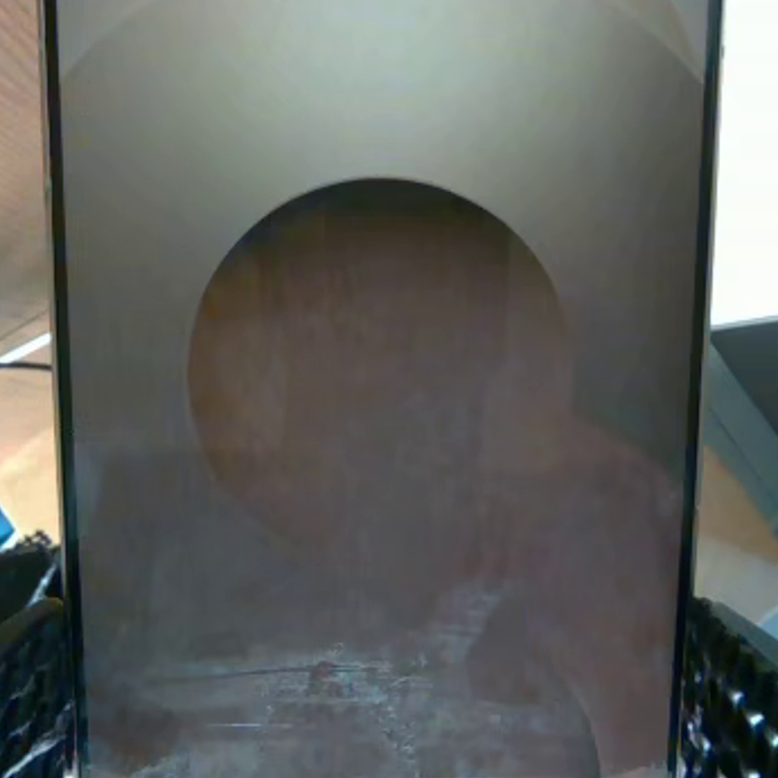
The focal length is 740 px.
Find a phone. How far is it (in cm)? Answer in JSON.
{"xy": [382, 163], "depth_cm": 8.7}
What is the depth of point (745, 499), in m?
0.997
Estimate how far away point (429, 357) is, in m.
0.089
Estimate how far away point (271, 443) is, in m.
0.089
